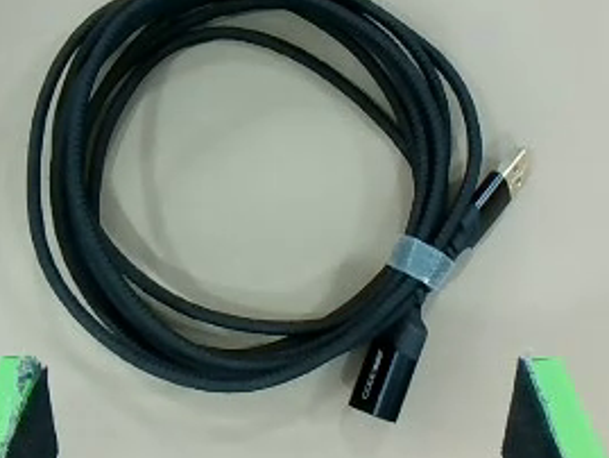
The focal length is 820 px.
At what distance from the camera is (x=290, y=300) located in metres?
0.26

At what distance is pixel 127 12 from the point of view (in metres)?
0.24

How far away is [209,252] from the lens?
0.26 metres

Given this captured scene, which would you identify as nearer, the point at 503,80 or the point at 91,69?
the point at 91,69

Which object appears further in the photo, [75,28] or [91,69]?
[75,28]

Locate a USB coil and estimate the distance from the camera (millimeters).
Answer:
(69, 180), 237 millimeters

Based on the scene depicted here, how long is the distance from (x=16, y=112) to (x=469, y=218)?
0.498ft

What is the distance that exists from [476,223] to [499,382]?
5.4 centimetres

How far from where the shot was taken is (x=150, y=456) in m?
0.26

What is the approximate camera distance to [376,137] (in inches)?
10.24

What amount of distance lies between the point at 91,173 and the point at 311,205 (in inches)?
2.78

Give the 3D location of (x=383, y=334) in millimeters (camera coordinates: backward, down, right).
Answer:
(-246, 32, 24)

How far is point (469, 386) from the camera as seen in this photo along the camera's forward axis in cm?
25.9

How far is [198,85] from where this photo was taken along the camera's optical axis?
0.26m

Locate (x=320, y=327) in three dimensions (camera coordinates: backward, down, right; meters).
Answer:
(-0.248, 0.030, 0.005)

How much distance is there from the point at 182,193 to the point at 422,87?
0.08 m

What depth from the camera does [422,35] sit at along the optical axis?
0.26 m
